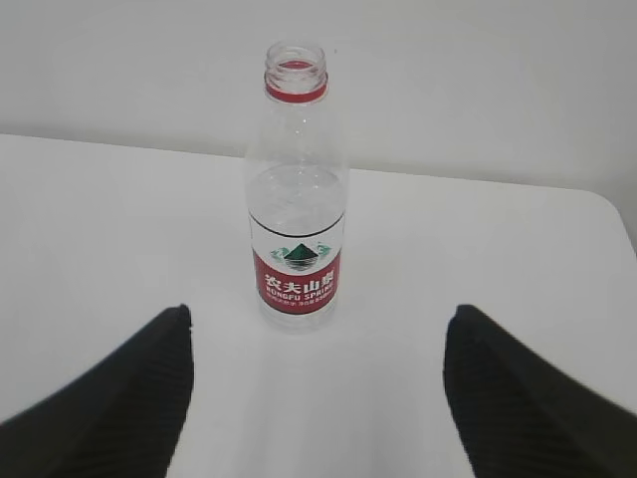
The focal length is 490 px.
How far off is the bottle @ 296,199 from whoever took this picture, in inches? 11 in
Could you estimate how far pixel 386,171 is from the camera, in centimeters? 54 cm
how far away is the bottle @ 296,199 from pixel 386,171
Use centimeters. 28 cm
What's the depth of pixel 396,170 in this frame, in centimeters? 54 cm
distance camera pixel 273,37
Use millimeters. 441 mm
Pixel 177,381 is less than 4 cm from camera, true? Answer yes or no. No
